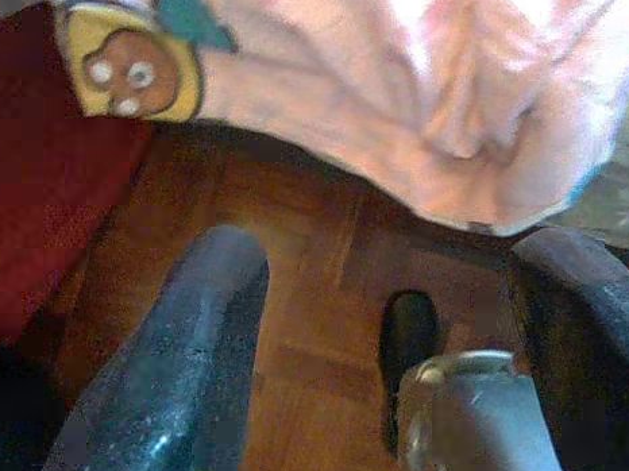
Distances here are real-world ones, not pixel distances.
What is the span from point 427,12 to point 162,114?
15.9 cm

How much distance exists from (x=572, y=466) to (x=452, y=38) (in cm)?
22.2

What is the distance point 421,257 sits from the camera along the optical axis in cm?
67.4

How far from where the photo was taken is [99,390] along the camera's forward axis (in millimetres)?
62

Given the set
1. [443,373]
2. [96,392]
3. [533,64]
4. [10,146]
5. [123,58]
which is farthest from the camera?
[10,146]

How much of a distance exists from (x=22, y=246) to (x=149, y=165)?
0.19 m

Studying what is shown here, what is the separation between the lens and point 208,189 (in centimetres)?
68.0

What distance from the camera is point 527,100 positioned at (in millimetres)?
243

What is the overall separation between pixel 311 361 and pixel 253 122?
404mm

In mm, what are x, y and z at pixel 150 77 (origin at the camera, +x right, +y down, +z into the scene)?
(-90, -87, 302)

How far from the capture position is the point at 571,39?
219 mm

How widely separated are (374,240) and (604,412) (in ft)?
2.00

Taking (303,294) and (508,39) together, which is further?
(303,294)

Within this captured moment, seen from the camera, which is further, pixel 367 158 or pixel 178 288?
pixel 367 158

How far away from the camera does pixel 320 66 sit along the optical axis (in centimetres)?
29.0

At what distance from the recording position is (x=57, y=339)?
67.1 cm

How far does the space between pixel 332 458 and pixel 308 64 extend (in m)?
0.51

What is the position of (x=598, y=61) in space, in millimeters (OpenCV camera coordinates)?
(116, -71, 214)

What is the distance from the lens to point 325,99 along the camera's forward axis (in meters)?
0.31

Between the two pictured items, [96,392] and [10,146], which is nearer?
[96,392]

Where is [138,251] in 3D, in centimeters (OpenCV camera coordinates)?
(-21.4, 2.0, 67.5)

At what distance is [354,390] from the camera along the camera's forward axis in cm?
66.0

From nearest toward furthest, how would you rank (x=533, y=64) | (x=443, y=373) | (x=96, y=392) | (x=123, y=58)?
(x=96, y=392) < (x=533, y=64) < (x=123, y=58) < (x=443, y=373)
